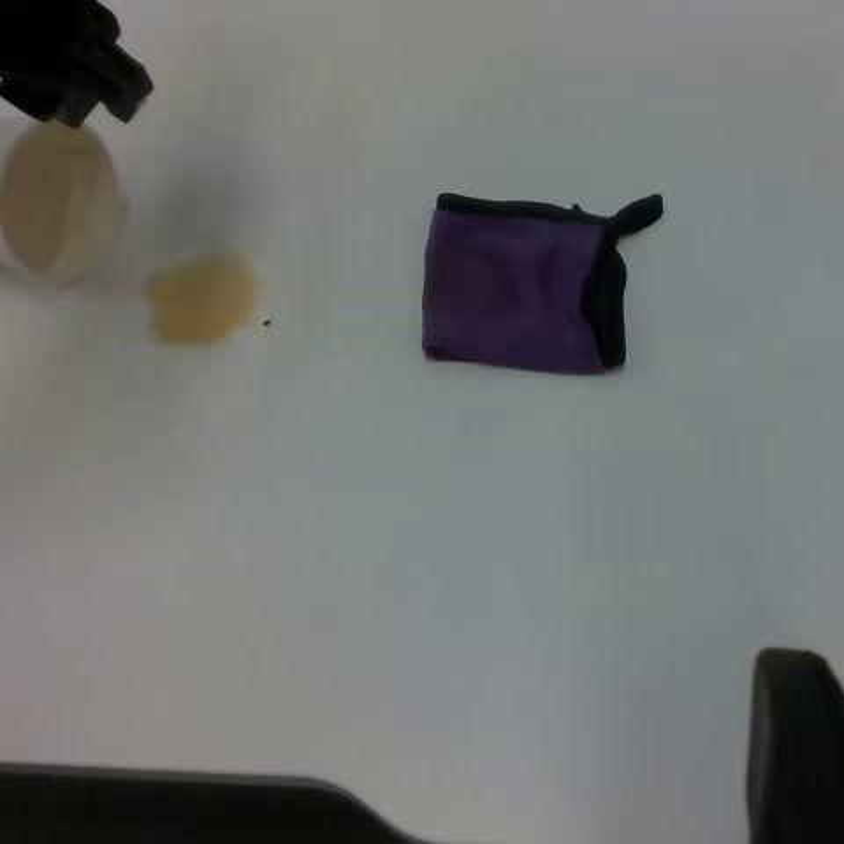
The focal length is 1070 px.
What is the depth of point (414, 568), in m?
0.523
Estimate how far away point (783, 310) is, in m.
0.608
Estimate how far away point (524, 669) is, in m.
0.499
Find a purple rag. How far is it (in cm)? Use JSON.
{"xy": [524, 276], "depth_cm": 60.6}
